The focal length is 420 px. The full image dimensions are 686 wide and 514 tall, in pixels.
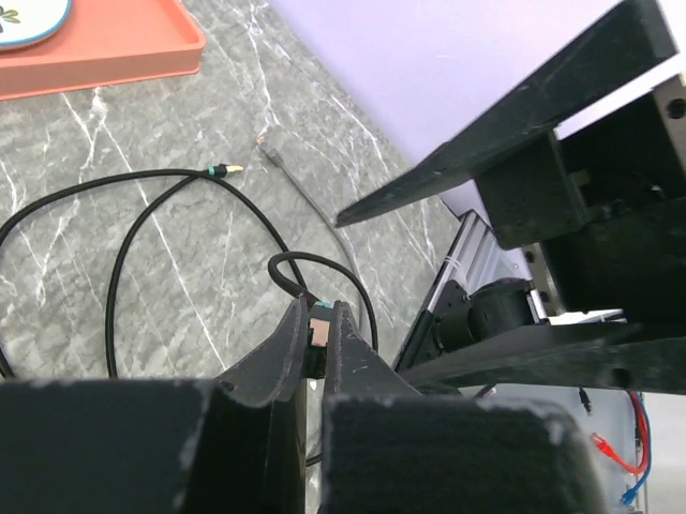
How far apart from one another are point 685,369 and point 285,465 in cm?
12.9

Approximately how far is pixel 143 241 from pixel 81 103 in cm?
15.6

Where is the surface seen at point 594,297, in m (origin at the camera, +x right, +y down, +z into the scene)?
(0.104, 0.015, 0.171)

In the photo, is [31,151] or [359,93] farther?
[359,93]

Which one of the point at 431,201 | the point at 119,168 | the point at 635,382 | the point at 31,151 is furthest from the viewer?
the point at 431,201

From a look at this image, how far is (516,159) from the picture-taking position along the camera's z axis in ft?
0.564

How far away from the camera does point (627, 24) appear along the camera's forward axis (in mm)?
116

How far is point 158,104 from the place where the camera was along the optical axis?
1.522 feet

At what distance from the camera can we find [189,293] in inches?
15.79

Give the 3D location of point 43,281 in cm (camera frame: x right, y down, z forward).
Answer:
(-24.0, 1.7, 33.4)

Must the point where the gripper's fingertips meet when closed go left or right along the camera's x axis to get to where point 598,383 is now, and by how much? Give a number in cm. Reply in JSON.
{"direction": "right", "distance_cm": 9.2}

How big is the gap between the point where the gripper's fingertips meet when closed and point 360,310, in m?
0.375

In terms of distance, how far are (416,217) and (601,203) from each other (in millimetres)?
510

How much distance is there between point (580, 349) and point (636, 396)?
2.957 feet

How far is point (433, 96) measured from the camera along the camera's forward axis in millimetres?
674

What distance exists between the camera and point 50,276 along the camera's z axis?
338 millimetres

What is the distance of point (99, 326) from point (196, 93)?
301 millimetres

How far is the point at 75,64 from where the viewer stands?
390mm

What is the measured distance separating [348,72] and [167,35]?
31.8 centimetres

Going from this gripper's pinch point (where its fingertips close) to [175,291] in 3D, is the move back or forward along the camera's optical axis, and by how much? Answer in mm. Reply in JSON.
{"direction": "forward", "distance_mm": 244}

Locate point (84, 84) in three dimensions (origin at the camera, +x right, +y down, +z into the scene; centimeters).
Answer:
(-25.8, -17.6, 41.6)

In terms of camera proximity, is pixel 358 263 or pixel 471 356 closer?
pixel 471 356

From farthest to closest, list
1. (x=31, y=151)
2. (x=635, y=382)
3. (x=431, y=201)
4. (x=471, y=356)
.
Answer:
(x=431, y=201), (x=31, y=151), (x=471, y=356), (x=635, y=382)

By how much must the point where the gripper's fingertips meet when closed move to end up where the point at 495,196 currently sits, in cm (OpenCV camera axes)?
(7.5, -4.6, 3.7)

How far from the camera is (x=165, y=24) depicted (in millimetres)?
494

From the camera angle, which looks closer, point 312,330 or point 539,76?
point 312,330

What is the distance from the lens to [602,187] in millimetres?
161
